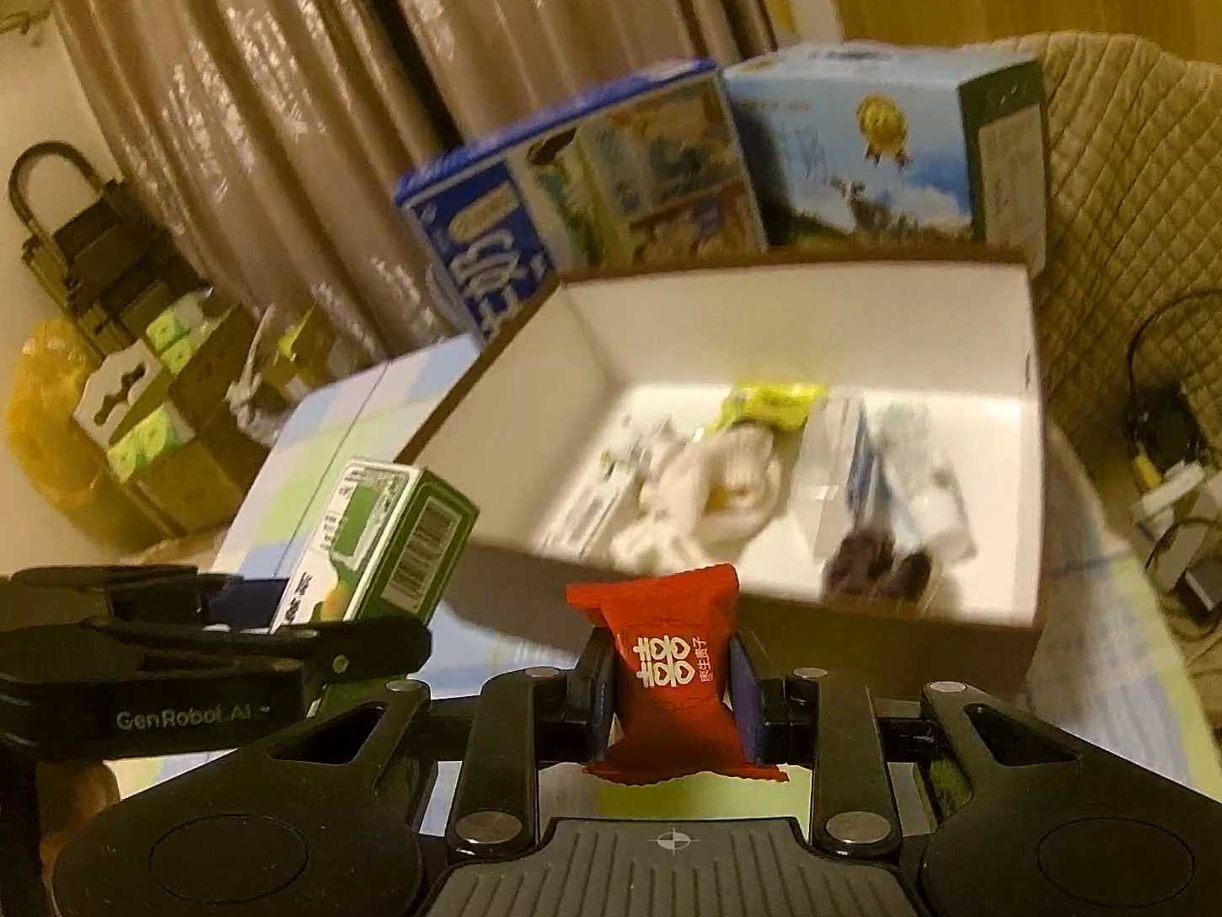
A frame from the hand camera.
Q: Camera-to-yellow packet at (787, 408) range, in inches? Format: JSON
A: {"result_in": 15.9}
